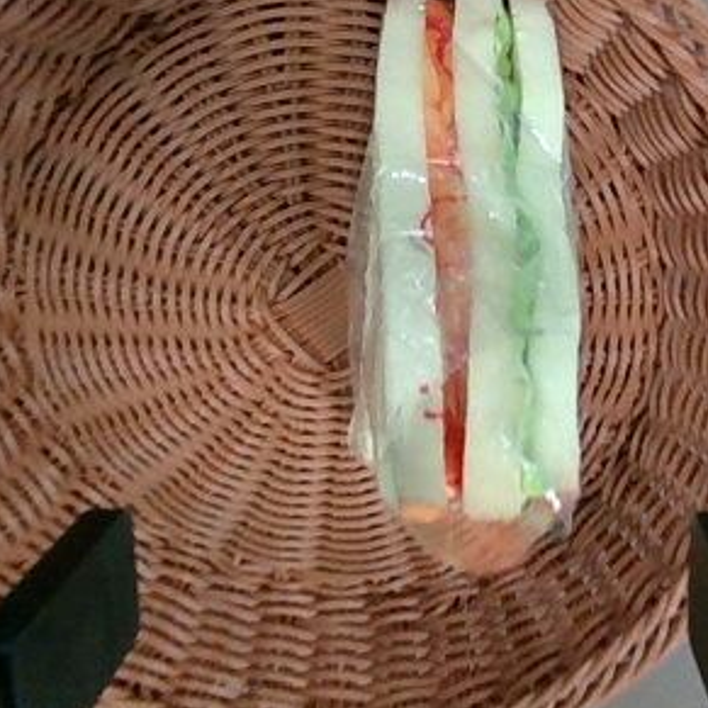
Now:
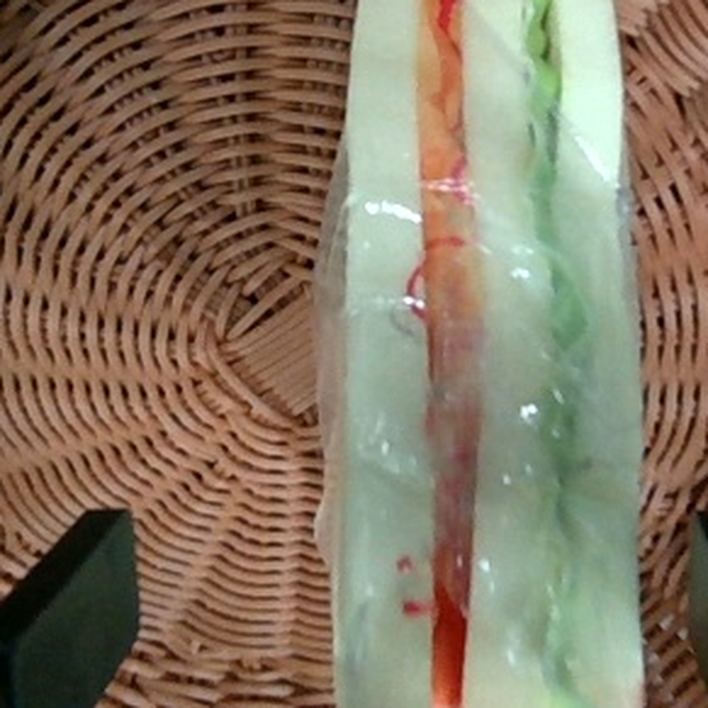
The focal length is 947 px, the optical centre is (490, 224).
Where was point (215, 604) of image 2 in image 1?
[255, 523]
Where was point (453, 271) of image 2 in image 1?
[451, 216]
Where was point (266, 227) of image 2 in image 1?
[309, 213]
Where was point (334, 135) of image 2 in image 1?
[362, 142]
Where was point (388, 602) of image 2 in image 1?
[414, 410]
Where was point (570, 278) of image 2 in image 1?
[529, 218]
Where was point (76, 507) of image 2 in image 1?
[149, 441]
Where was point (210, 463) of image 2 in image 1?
[258, 402]
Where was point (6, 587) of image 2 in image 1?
[88, 509]
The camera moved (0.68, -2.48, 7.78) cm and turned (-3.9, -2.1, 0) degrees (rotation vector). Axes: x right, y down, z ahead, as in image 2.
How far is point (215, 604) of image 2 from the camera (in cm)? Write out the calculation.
In image 1: (255, 523)
Lens distortion: small
Without the rotation = (255, 523) rotated by (3.9, 2.1, 0) degrees = (296, 451)
Shift in y = 451 − 604 = -153 px
Pixels from centre = 451 − 224 = 227 px
Depth = (focal length × move down − pixels from centre × move ahead) ÷ shift = (947 × (-2.48) − 227 × 7.78) ÷ (-153) = (-2348.56 − 1766.06) ÷ (-153) = -4114.62 ÷ (-153) = 26.9 cm
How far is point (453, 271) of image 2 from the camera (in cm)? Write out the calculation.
In image 1: (451, 216)
Lens distortion: small
Without the rotation = (451, 216) rotated by (3.9, 2.1, 0) degrees = (486, 151)
Shift in y = 151 − 271 = -120 px
Pixels from centre = 151 − 224 = -73 px
Depth = (focal length × move down − pixels from centre × move ahead) ÷ shift = (947 × (-2.48) − (-73) × 7.78) ÷ (-120) = (-2348.56 − (-567.94)) ÷ (-120) = -1780.62 ÷ (-120) = 14.8 cm
